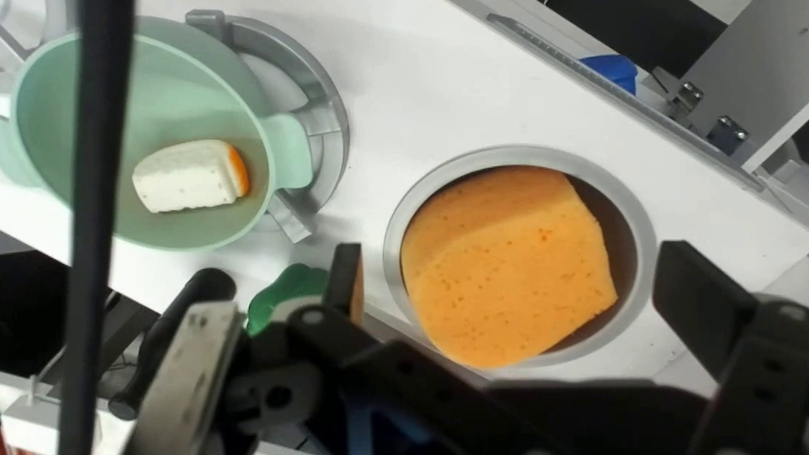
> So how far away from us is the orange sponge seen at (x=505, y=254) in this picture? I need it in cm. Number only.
30.5
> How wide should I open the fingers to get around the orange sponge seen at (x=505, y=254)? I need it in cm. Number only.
11.5
